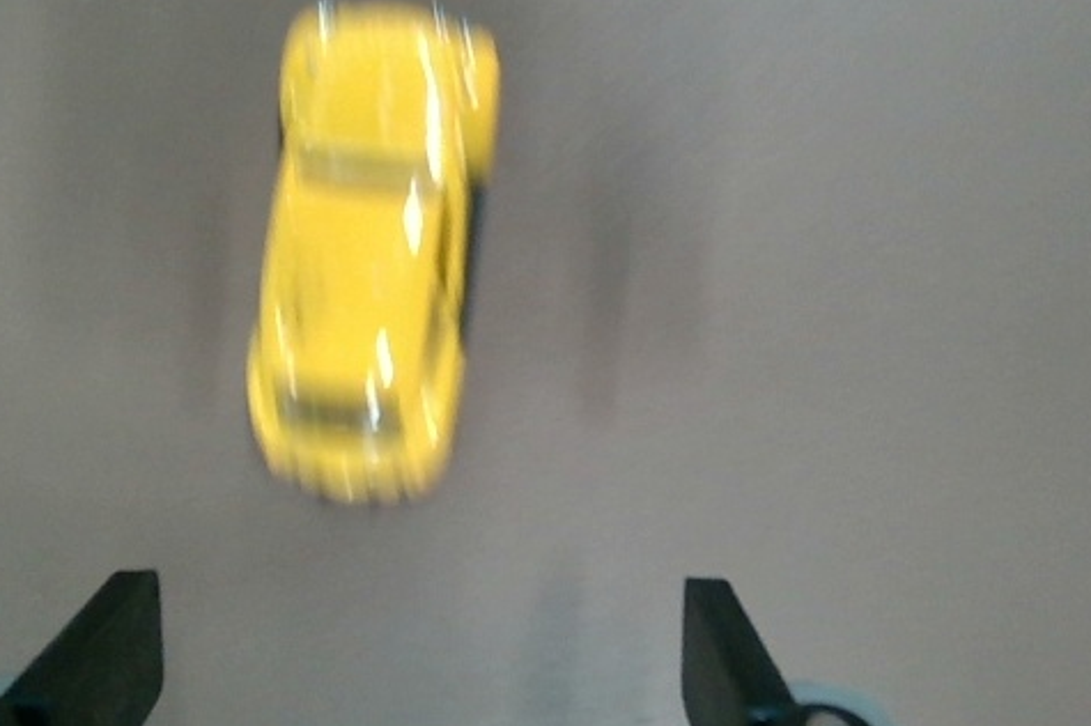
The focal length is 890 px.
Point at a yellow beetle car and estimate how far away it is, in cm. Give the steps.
Location: (387, 86)
Edge pixels: (268, 241), (469, 264)
Apparent size = sqrt((469 - 268)^2 + (264 - 241)^2) = 202 px
Actual size ≈ 3.8 cm
Depth = focal length * actual size / apparent size = 890 * 3.8 / 202 = 16.7 cm
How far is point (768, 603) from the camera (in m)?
0.210
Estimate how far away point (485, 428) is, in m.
0.210
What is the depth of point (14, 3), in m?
0.209
